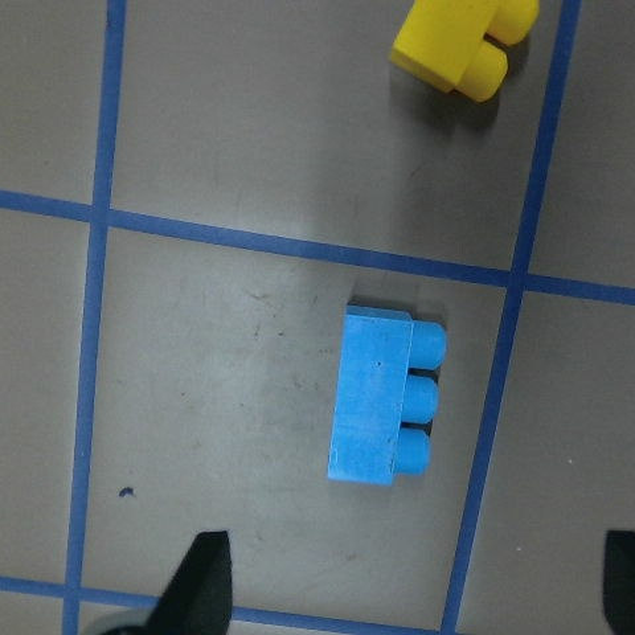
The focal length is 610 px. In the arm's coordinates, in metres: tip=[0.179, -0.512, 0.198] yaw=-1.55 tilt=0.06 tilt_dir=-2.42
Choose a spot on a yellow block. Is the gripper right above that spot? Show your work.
Yellow block: at (442, 46)
Where the gripper would land: (386, 374)
Gap right in the picture: about 0.030 m
Gap up in the picture: about 0.167 m
Picture right, in the arm's axes = (cos(yaw), sin(yaw)) = (cos(-1.55), sin(-1.55)) = (0.021, -1.000)
Picture up, in the arm's axes = (-sin(yaw), cos(yaw)) = (1.000, 0.021)
Move = gap right * picture right + gap up * picture up = 0.030 * (0.021, -1.000) + 0.167 * (1.000, 0.021) = (0.168, -0.026) m
New position = tip + move = (0.179, -0.512) + (0.168, -0.026) = (0.347, -0.538) m
Distance to move = sqrt(0.168^2 + (-0.026)^2) = 0.170 m
Lined up (within 0.02 m)? 0.170 >= 0.02, so no
